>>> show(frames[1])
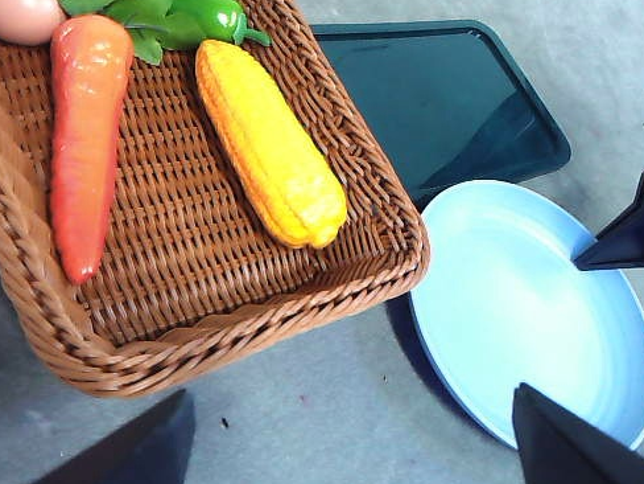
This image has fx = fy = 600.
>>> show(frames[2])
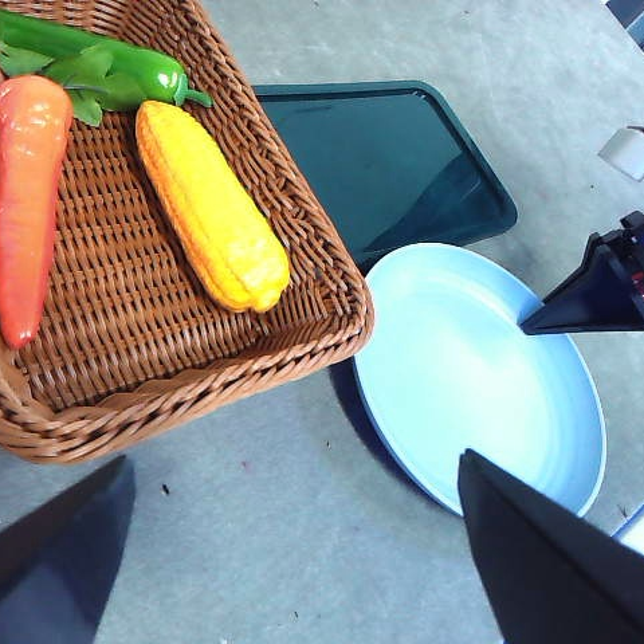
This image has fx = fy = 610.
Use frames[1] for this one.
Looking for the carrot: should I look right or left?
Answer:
Left.
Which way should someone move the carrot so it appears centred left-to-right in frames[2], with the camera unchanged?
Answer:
Right.
